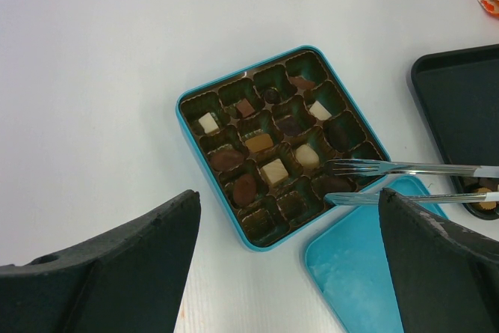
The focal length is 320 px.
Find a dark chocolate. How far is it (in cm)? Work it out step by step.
Location: (244, 190)
Edge pixels: (245, 174), (245, 206)
Size in pixels = 206 - 174 = 32 px
Physical size: about 3.5 cm
Depth = focal length * physical size / size in pixels = 320 * 3.5 / 32 = 35.0 cm
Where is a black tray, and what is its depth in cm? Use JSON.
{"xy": [477, 93], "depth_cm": 48.6}
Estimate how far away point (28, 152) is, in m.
0.339
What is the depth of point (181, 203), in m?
0.123
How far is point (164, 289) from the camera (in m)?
0.105
